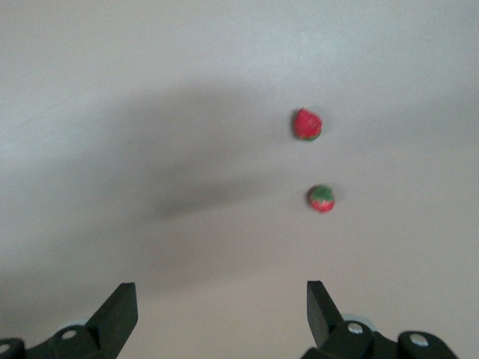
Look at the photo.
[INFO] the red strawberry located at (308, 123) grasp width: 3.5 centimetres
